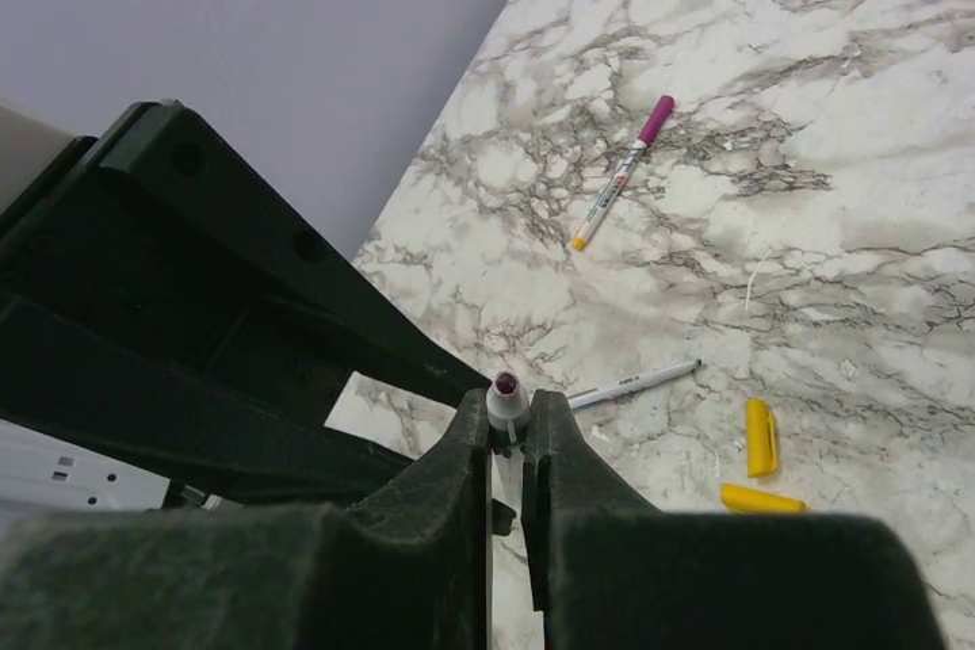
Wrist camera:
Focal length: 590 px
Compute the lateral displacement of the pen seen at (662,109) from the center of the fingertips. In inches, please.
Maybe 4.1 inches to the right.
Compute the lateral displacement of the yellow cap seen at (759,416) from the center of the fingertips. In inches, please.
Maybe 4.8 inches to the right.
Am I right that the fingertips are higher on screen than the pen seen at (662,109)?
No.
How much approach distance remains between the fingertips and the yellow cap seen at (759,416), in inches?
Approximately 3.2 inches.
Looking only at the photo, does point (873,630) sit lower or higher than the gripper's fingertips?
Point (873,630) is lower in the photo.
